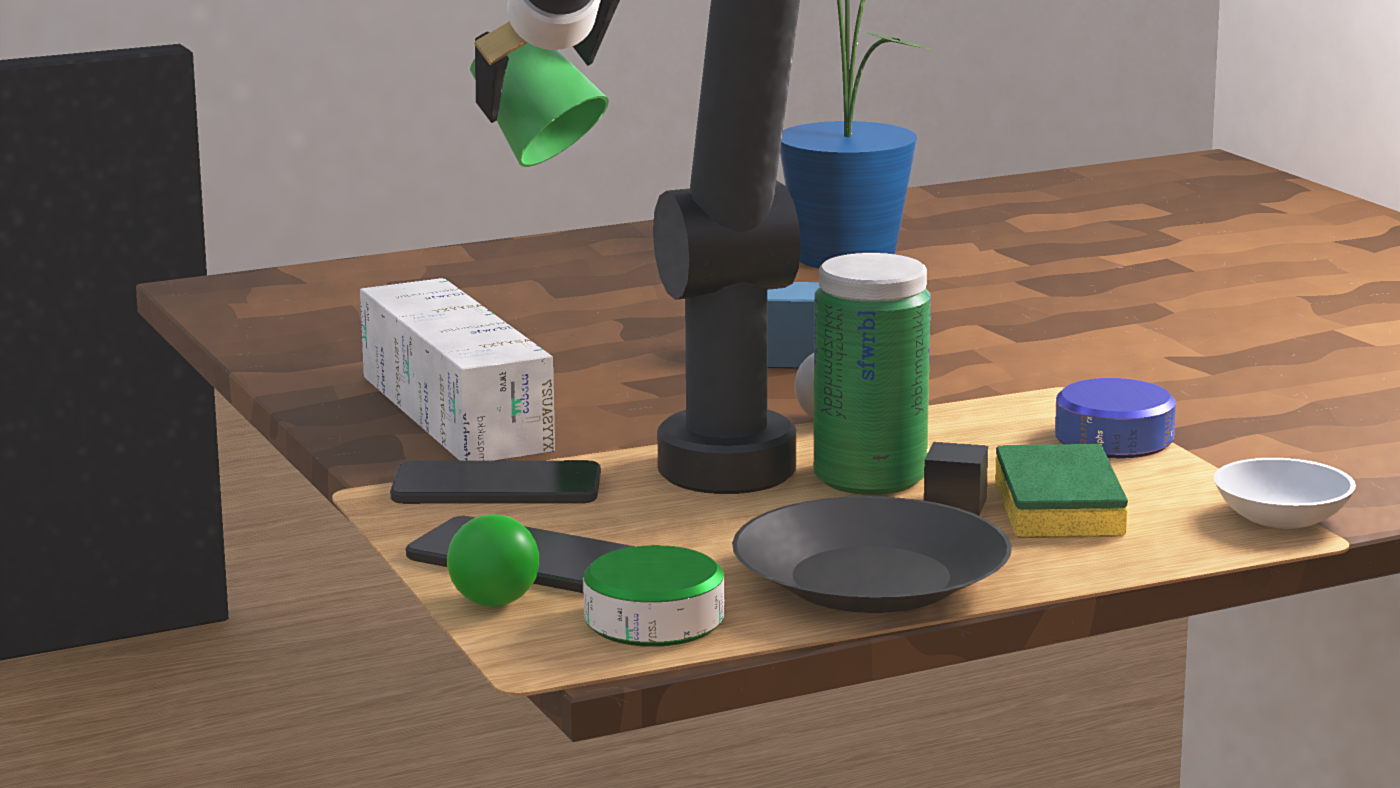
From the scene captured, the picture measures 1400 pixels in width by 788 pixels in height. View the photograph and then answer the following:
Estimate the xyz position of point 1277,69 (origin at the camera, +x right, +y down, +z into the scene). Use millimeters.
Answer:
(572, -321, 2803)

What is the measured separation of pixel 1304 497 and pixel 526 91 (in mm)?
740

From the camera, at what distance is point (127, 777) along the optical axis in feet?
10.856

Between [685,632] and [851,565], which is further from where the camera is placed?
[851,565]

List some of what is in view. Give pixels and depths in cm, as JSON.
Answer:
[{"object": "block", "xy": [956, 475], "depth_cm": 188.5}, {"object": "box", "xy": [458, 370], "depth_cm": 198.4}]

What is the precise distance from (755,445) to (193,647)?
74.86 inches

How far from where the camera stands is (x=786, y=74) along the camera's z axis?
1.837 m

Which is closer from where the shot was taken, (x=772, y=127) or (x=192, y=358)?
(x=772, y=127)

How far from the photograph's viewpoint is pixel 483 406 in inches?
78.49

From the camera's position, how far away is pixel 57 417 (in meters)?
3.574

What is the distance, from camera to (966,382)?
217.5 cm

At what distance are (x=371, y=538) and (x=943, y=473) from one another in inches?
15.02

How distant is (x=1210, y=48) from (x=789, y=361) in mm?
2366

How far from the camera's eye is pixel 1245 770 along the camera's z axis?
3026mm

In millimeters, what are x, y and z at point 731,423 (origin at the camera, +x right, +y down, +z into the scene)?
(22, 20, 1937)

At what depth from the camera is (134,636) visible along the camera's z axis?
3.706m

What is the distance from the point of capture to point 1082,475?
6.197 ft

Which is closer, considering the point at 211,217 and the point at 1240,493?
the point at 1240,493
